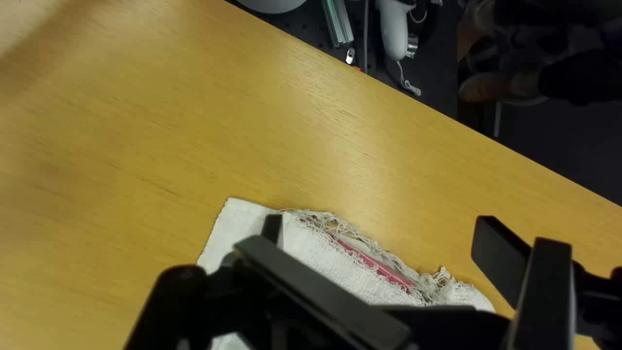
Operator: Looking at this photo, what's the depth of the pink cloth at (374, 264) in mm? Answer in a sentence.
Robot: The range from the camera to the pink cloth at (374, 264) is 382mm.
Operator: Looking at this photo, what's the depth of the surface at (261, 50) in mm? Answer in a sentence.
Robot: The range from the camera to the surface at (261, 50) is 365mm.
Operator: Looking at this photo, what's the depth of the surface at (328, 186) in mm? Answer in a sentence.
Robot: The range from the camera to the surface at (328, 186) is 384mm.
Operator: Looking at this photo, what's the depth of the surface at (451, 277) in mm? Answer in a sentence.
Robot: The range from the camera to the surface at (451, 277) is 420mm.
